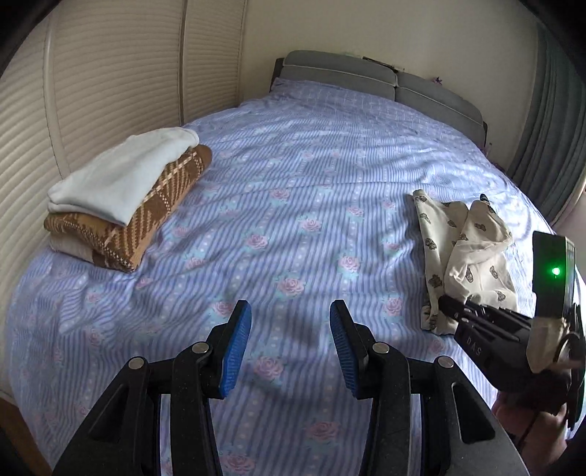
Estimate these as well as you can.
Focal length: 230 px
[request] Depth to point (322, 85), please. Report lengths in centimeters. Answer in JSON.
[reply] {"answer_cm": 124.1}
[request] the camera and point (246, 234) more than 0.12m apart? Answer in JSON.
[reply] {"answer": true}
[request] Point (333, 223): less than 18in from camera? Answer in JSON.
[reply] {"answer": true}
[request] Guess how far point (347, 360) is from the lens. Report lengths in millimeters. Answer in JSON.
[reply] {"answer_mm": 76}
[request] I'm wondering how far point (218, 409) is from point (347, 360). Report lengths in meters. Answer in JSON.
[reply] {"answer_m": 0.115}
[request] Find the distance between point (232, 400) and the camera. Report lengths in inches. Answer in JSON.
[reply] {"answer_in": 5.2}
